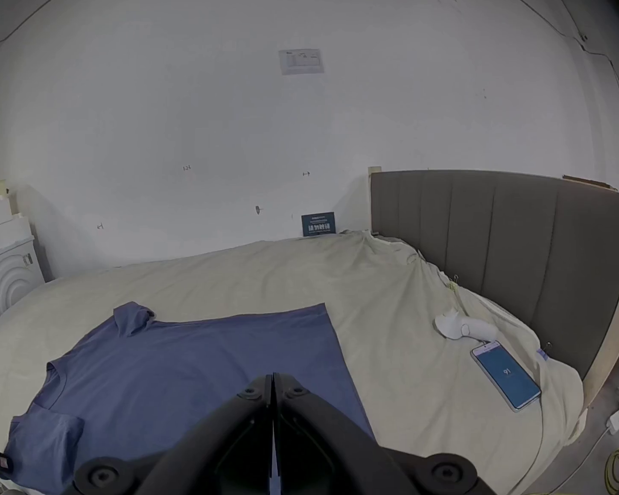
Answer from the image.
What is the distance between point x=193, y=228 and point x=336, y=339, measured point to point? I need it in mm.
Roughly 1052 mm
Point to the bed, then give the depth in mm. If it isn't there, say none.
x=378, y=297, 563 mm
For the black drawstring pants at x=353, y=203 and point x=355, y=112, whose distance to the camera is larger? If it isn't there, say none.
none
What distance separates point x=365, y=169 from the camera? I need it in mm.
Roughly 1270 mm
